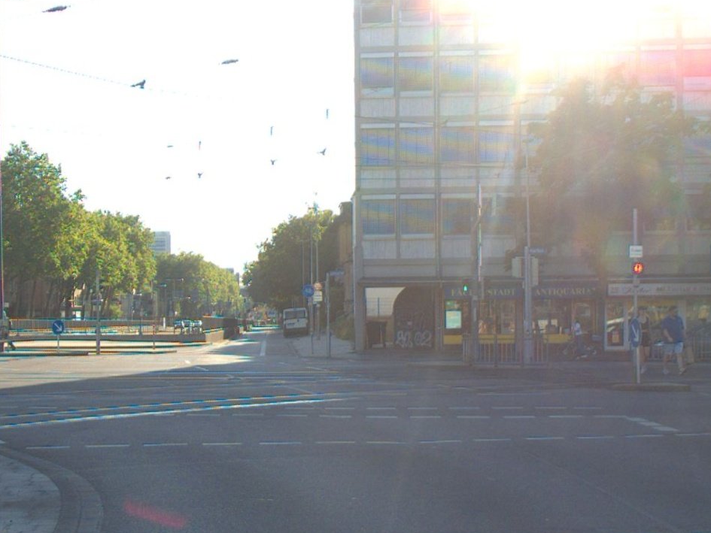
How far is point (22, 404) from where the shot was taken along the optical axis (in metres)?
21.9

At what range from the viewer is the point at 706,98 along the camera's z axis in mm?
55585

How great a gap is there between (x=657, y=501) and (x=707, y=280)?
45114mm

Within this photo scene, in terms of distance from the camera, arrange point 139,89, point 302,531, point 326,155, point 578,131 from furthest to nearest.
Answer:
point 578,131 > point 326,155 > point 139,89 > point 302,531

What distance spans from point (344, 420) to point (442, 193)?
3810 centimetres

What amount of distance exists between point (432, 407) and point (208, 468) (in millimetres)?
8756

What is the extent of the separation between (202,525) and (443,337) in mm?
46792

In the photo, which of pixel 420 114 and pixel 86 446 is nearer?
pixel 86 446

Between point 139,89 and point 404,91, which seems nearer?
point 139,89

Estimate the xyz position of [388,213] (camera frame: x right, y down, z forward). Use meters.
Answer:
(1.48, -2.29, 55.57)

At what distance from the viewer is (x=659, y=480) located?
11610mm

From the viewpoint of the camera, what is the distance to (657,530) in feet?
29.3

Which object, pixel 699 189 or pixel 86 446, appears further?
pixel 699 189

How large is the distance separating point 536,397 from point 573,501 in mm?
12239

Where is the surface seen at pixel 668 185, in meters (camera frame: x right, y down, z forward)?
(12.29, -3.03, 48.76)

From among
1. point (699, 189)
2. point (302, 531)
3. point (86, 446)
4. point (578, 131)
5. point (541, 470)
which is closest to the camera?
point (302, 531)

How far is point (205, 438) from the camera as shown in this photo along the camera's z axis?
15.3 m

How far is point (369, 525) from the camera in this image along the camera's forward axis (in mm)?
9032

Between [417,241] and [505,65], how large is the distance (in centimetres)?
855

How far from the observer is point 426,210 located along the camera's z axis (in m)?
55.5

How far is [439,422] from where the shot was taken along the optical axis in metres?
17.6

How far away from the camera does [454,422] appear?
58.2ft

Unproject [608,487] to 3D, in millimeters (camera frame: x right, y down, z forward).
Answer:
(2322, 1941, 11271)
